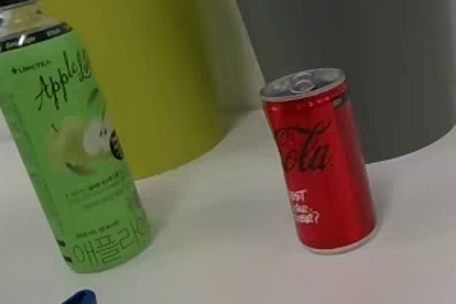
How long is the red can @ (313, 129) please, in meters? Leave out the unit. 0.114
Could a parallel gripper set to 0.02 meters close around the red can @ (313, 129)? No.
